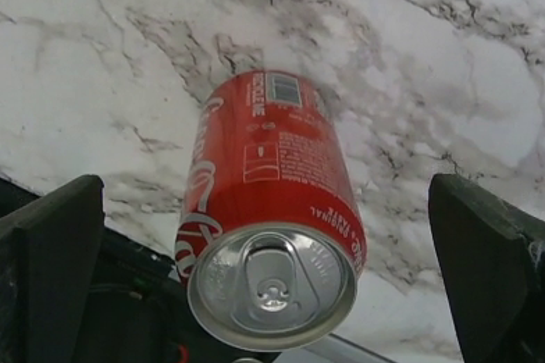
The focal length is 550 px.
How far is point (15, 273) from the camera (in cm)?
9.7
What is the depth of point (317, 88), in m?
0.270
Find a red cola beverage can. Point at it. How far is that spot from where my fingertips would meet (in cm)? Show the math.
Where the fingertips would meet: pixel (266, 181), depth ≈ 14.9 cm
Red cola beverage can: pixel (271, 239), depth ≈ 16.7 cm
Forward = object depth - fingertip depth = 16.7 - 14.9 = 1.8 cm
Right of the fingertips ≈ 0.1 cm
Down from the fingertips ≈ 2.0 cm
Straight-line distance = √(forward² + right² + down²) = √(1.8² + 0.1² + 2.0²) = 2.7 cm
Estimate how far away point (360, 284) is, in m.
0.330
